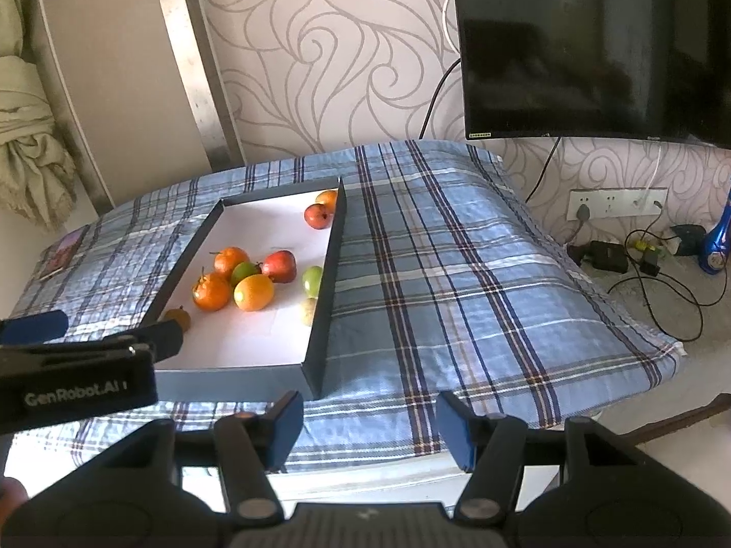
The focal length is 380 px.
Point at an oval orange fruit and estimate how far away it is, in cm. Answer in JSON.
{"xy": [254, 293], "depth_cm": 33.3}
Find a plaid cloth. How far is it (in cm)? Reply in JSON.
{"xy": [453, 291], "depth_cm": 32.8}
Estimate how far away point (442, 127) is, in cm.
70.5
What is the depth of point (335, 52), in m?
0.59
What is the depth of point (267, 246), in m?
0.43
